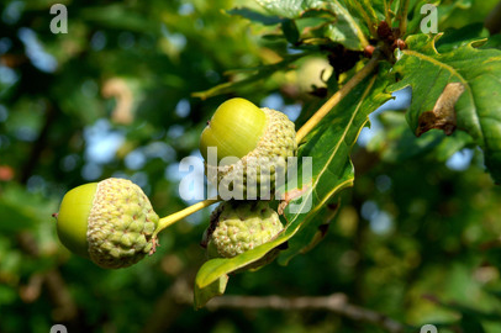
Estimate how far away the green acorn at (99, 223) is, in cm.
15.2
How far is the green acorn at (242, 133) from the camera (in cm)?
15.6
